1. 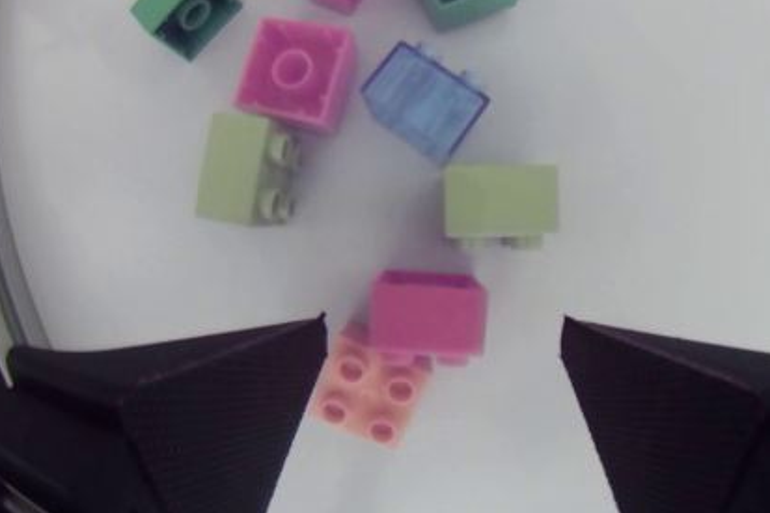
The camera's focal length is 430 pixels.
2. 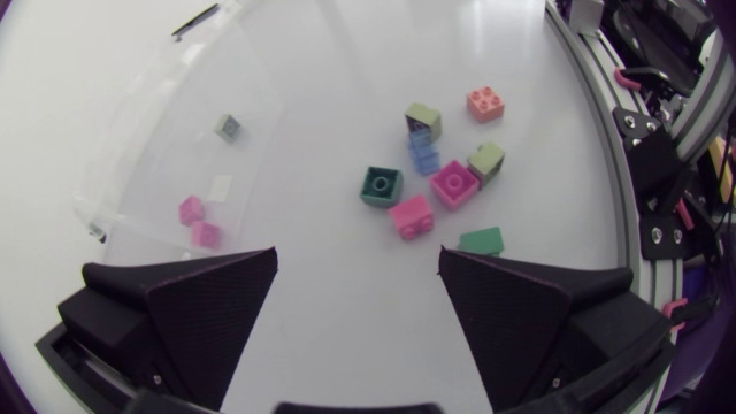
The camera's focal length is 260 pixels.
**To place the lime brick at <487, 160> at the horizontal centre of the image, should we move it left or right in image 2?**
Left

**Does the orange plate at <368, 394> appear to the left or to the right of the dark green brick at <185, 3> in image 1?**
Right

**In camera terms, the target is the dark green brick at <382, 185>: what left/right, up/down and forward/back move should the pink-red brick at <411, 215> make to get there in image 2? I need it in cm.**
Left: 1.9 cm, up: 2.4 cm and forward: 4.1 cm

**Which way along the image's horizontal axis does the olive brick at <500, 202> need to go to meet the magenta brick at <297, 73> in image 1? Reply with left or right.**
Left

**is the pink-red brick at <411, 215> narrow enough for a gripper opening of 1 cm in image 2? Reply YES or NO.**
NO

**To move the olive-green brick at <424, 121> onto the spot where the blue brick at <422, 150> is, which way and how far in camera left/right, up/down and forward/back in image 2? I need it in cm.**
Left: 0.6 cm, down: 3.0 cm and back: 1.2 cm

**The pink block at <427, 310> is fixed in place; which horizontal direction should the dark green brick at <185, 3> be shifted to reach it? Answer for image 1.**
Right

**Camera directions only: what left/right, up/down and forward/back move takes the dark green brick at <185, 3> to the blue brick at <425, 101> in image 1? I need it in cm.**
Right: 8.7 cm, down: 4.4 cm and back: 0.1 cm

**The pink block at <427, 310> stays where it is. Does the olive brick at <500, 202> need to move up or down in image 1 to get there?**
Down

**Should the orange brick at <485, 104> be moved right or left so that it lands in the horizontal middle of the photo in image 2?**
Left

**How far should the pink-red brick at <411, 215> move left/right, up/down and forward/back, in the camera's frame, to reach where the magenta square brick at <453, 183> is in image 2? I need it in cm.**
Right: 4.2 cm, up: 2.6 cm and forward: 1.7 cm

